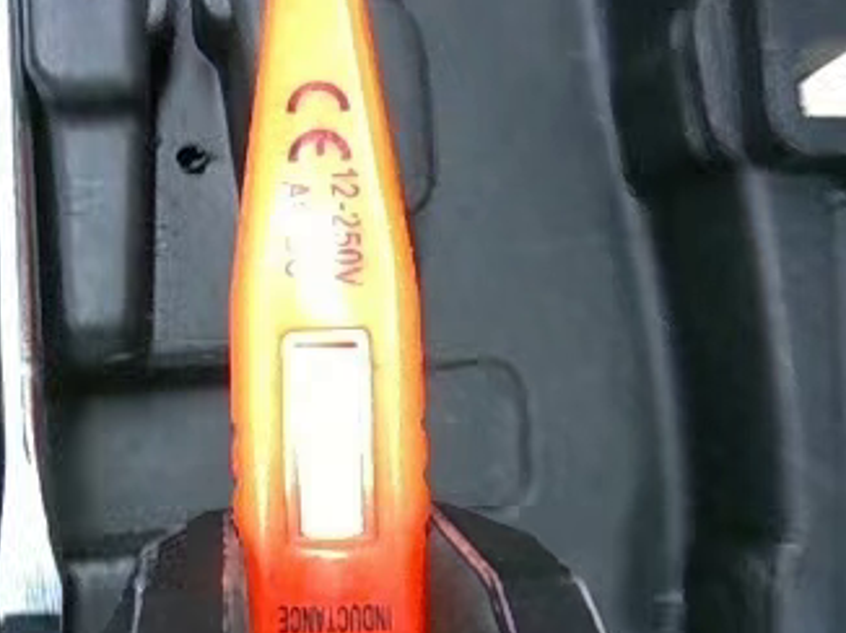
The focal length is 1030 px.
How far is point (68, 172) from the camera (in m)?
0.115
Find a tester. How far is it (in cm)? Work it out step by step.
Location: (325, 234)
Endpoints: (231, 412), (425, 405)
Span in pixels = sqrt((425 - 231)**2 + (412 - 405)**2) = 194 px
Physical span ~ 1.8 cm
Depth = focal length * physical span / span in pixels = 1030 * 1.8 / 194 = 9.6 cm
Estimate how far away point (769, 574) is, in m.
0.119
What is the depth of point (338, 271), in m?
0.094
